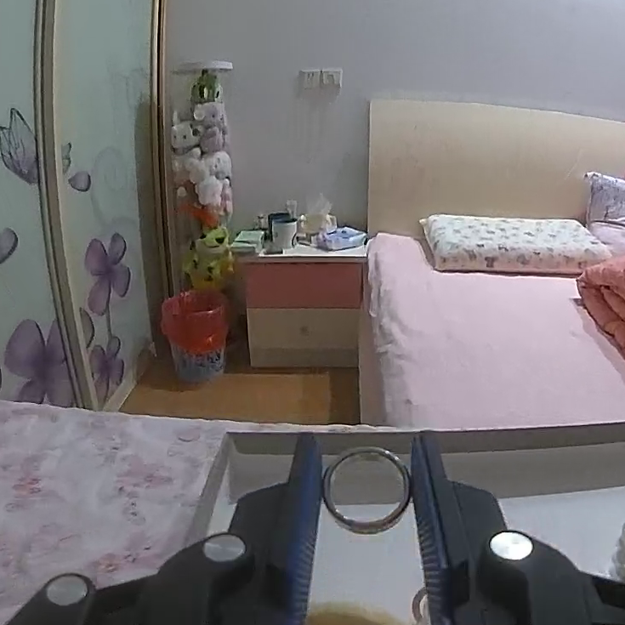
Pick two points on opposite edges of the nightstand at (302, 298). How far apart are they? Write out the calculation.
True span: about 46.5 cm
Edge pixels: (302, 244), (303, 366)
Apparent span = sqrt((303 - 302)^2 + (366 - 244)^2) = 122 px
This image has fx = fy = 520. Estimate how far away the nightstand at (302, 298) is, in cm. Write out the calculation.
Distance = focal length * true span / apparent span = 520 * 46.5 / 122 = 198.2 cm
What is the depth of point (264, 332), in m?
1.962
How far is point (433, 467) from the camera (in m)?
0.104
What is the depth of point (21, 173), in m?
1.108
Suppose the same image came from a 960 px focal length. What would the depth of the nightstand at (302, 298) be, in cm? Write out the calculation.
Distance = focal length * true span / apparent span = 960 * 46.5 / 122 = 365.9 cm
